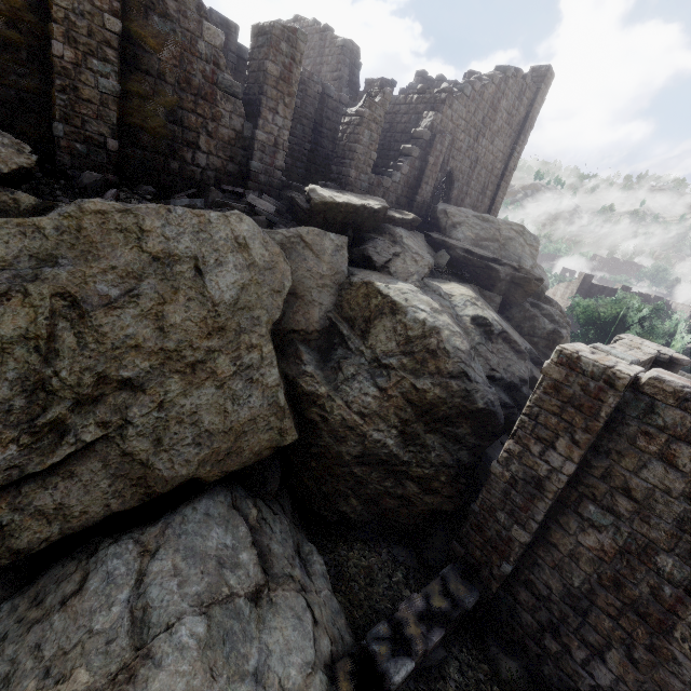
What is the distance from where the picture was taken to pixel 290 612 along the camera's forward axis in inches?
253

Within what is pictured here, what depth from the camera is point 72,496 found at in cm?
632

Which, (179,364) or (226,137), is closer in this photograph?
(179,364)

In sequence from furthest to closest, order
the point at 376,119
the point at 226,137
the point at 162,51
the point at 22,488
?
the point at 376,119
the point at 226,137
the point at 162,51
the point at 22,488

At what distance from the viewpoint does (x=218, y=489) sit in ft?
26.4

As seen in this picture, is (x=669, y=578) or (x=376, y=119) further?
(x=376, y=119)

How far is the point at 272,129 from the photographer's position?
12.1m

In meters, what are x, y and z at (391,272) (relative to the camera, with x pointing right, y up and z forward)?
(1.56, 2.47, 11.73)

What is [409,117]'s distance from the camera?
19203 millimetres

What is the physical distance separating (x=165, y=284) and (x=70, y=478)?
4059 millimetres

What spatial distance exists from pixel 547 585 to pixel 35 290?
11885 mm

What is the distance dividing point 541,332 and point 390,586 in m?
13.9

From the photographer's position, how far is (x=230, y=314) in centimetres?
802

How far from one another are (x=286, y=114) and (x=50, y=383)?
11.2 m

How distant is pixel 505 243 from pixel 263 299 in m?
16.0

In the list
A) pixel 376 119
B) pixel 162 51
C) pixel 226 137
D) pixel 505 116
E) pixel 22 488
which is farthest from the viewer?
pixel 505 116

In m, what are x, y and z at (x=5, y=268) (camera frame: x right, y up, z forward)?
(-5.97, 1.36, 6.07)

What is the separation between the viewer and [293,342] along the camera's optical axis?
9.53m

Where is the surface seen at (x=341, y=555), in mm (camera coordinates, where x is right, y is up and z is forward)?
(-104, -5793, 9531)

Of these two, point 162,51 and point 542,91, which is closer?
point 162,51

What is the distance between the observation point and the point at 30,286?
616 centimetres

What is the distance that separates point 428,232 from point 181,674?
17.7 meters

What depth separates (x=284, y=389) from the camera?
28.5 feet
